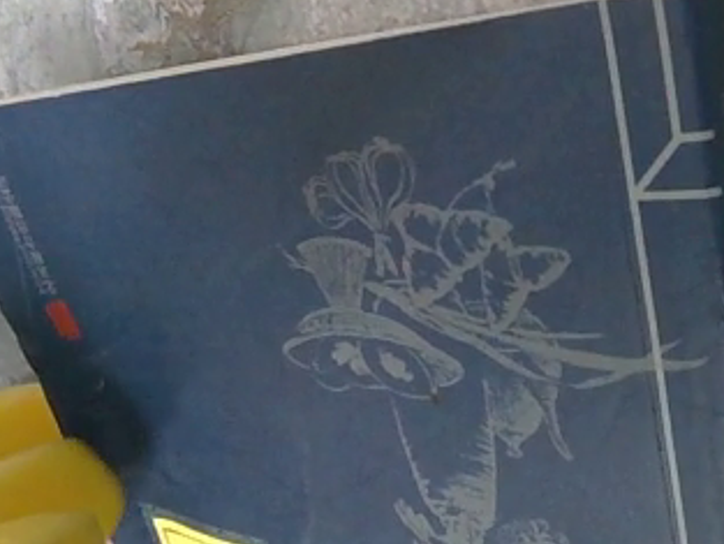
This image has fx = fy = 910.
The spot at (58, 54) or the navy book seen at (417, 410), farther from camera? The spot at (58, 54)
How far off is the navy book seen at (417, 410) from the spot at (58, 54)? 4.2 in
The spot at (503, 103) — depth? 3.4 in
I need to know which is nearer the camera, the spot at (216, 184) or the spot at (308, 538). The spot at (216, 184)
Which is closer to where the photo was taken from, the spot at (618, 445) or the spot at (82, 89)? The spot at (618, 445)
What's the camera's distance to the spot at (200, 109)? 4.6 in
